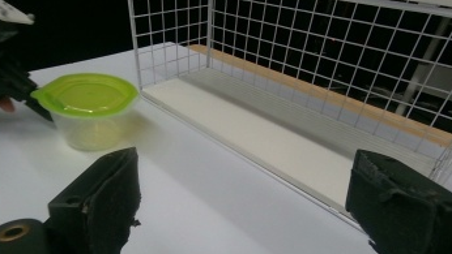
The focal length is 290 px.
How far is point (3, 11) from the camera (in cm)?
30.1
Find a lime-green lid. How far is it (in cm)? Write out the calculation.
Location: (81, 95)
Edges: (32, 95), (136, 95)
Span in the image = 136 - 32 = 104 px
Physical span ≈ 11.7 cm
Distance = focal length * physical span / span in the image = 290 * 11.7 / 104 = 32.6 cm
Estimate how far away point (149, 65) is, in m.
0.578
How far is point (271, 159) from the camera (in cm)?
33.0
